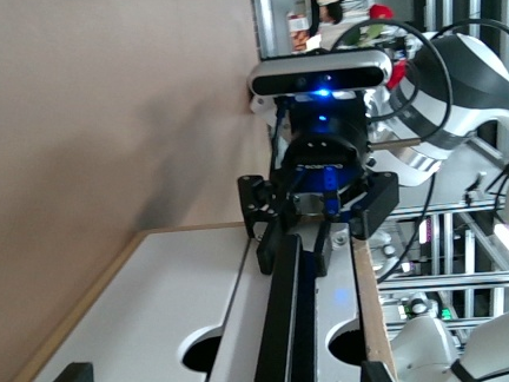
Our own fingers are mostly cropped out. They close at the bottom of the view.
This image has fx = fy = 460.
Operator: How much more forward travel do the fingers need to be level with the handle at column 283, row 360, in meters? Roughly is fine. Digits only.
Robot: 0.03
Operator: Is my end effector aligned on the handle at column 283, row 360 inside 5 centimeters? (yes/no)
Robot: Yes
